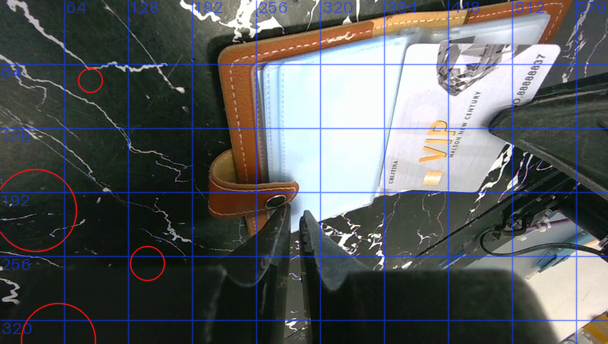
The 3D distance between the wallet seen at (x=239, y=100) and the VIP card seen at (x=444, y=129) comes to 9.6 cm.
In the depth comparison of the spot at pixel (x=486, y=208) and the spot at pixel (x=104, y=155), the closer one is the spot at pixel (x=104, y=155).
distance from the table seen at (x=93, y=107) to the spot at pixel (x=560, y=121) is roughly 17.0 cm
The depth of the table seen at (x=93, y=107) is 9.4 cm.
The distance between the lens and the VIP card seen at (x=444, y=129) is 14.4 cm.
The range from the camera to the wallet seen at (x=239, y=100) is 10.7 cm.
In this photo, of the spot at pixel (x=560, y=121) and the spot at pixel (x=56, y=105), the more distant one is the spot at pixel (x=560, y=121).
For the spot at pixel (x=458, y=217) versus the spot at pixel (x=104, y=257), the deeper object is the spot at pixel (x=458, y=217).
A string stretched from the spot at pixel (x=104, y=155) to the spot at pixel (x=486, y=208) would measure 32.3 cm.
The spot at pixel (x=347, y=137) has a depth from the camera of 13.7 cm.
